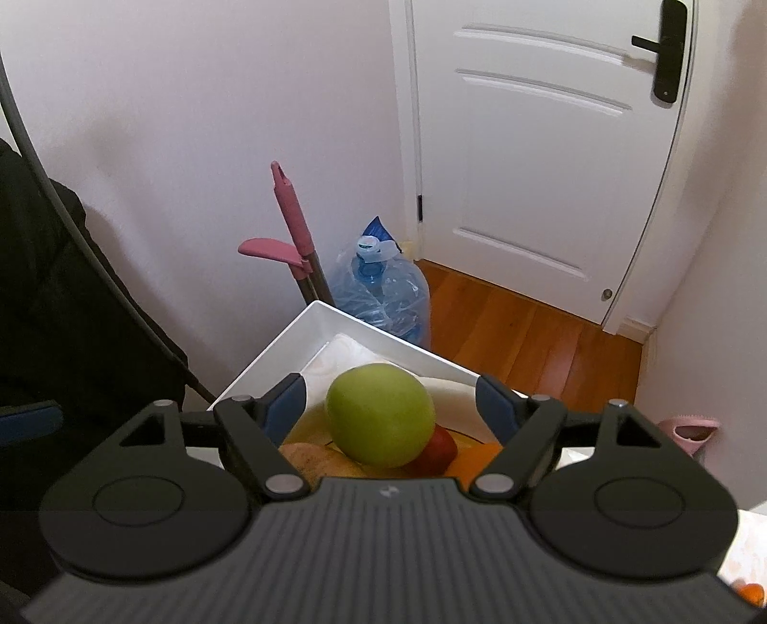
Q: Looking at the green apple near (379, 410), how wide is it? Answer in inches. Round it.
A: 2 in.
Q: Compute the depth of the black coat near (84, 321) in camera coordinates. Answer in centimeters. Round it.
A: 33 cm.
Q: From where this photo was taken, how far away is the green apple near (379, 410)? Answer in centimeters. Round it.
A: 15 cm.
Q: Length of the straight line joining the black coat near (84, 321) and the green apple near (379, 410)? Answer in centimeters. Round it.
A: 43 cm.
